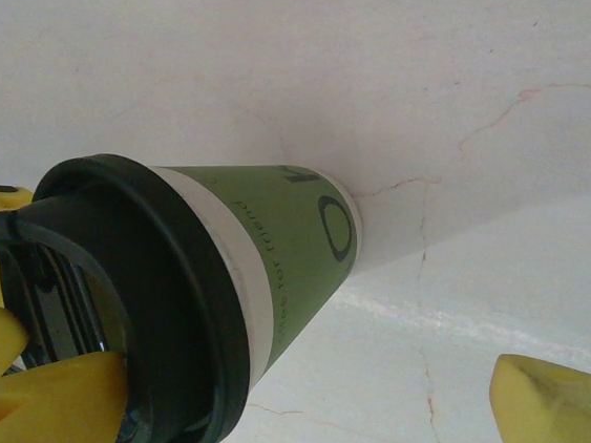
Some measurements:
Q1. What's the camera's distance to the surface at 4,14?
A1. 12.0 inches

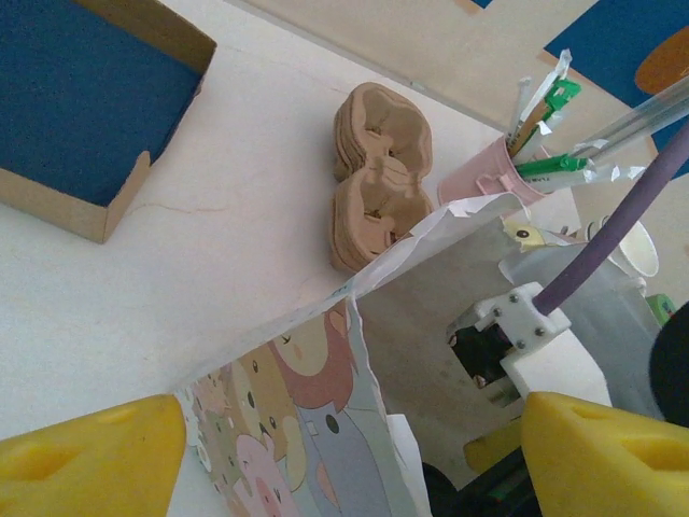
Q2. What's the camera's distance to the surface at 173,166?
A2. 15.2 inches

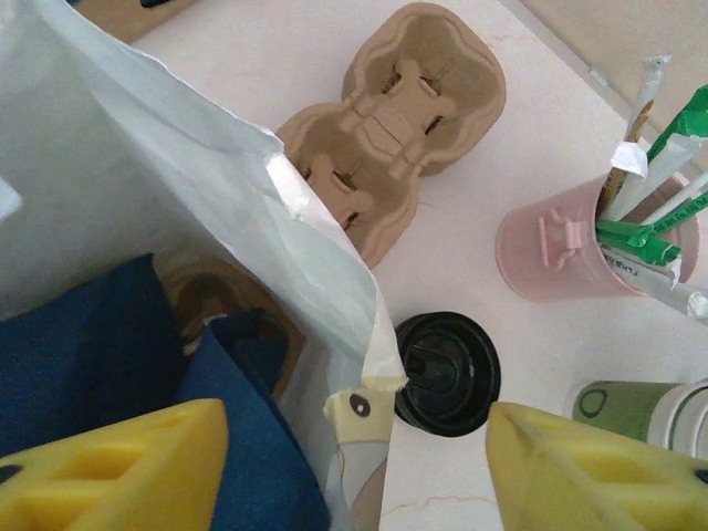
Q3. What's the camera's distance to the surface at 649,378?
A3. 16.4 inches

